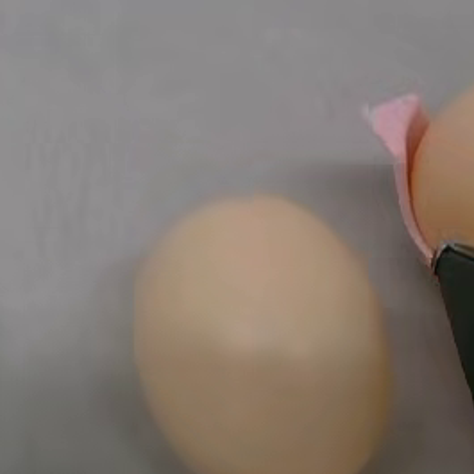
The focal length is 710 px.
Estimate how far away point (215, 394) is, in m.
0.094
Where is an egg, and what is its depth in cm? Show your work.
Pixel: (262, 349)
Edges: (139, 376), (384, 335)
Apparent span = sqrt((384 - 139)^2 + (376 - 335)^2) = 248 px
Real span ≈ 3.5 cm
Depth = focal length * real span / apparent span = 710 * 3.5 / 248 = 10.0 cm
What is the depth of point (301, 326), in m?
0.094
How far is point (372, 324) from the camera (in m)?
0.100
